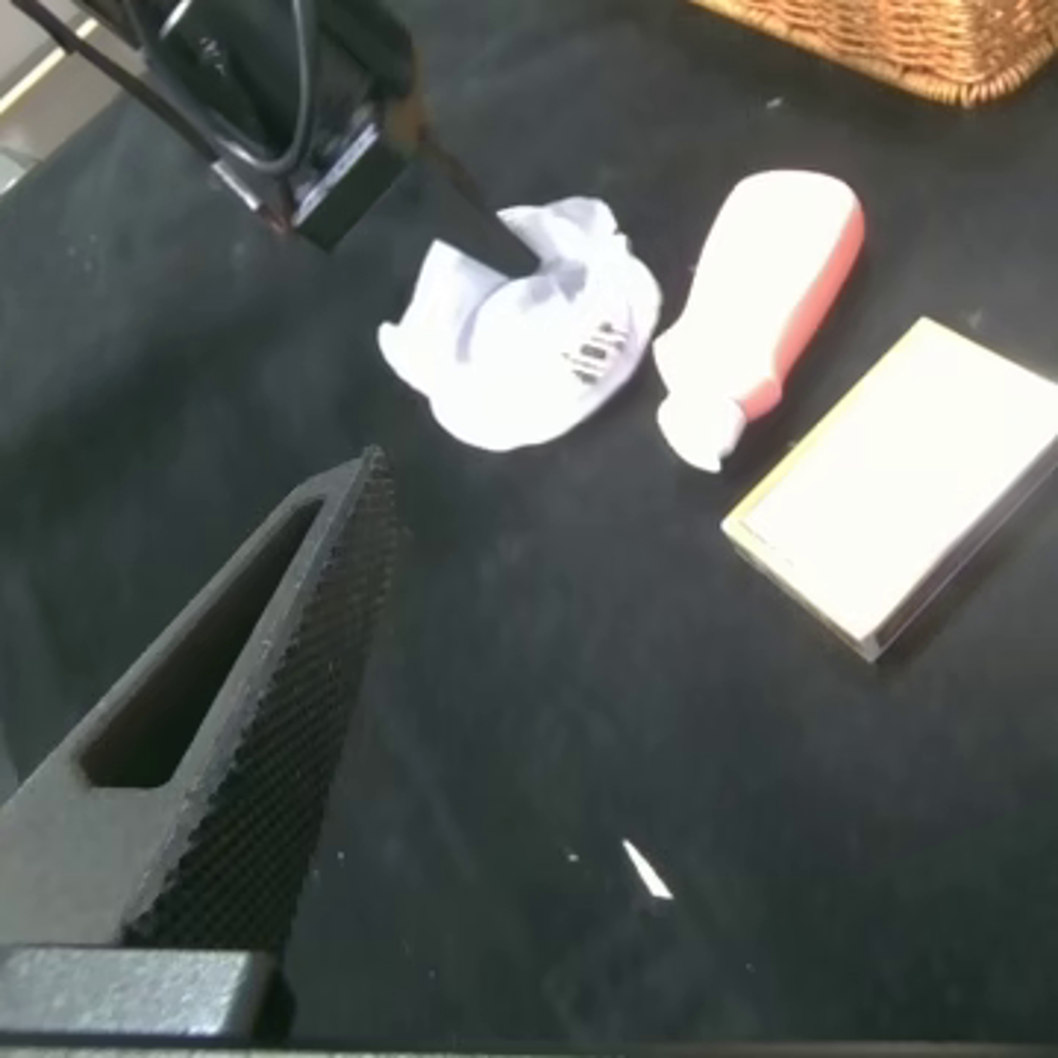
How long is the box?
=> Maybe 4 inches.
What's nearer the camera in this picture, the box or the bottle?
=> That's the box.
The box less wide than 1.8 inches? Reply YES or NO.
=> NO
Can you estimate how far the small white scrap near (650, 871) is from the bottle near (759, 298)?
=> I get 7 inches.
